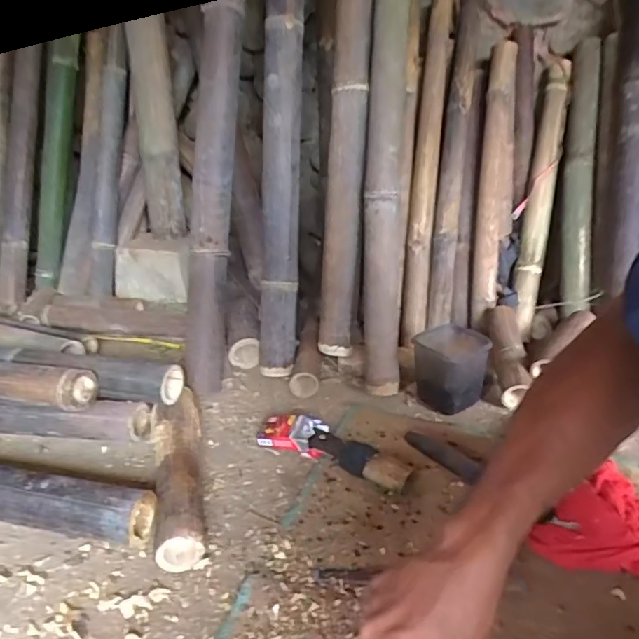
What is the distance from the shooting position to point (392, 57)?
0.914 metres

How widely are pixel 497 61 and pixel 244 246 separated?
71.7cm

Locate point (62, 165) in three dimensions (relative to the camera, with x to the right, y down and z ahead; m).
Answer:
(-0.698, -0.419, 1.435)

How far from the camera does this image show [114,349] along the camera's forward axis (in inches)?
46.11

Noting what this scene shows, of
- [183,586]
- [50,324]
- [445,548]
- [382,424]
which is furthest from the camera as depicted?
[50,324]

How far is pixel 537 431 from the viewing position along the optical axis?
40.5 cm

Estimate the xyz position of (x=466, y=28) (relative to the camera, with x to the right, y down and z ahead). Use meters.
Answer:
(0.341, -0.677, 1.232)

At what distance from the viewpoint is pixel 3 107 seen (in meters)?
1.330

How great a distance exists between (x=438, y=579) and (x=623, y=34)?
1220mm

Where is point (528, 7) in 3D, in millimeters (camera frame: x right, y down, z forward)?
(496, -740, 1256)

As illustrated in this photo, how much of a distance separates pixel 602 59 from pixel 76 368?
1.235 m

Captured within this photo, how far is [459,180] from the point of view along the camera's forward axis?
117.0 centimetres

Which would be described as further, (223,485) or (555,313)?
(555,313)

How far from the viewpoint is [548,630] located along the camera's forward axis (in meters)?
0.569

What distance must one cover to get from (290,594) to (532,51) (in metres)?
1.234

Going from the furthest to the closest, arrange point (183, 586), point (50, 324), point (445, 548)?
point (50, 324) > point (183, 586) > point (445, 548)

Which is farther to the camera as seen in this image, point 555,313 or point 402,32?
point 555,313

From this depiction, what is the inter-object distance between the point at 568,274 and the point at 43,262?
1304 millimetres

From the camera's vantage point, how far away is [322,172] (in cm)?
128.3

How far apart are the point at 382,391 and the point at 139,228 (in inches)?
36.34

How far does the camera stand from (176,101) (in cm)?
138.8

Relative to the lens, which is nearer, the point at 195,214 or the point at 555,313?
the point at 195,214

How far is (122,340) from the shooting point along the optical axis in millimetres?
1199
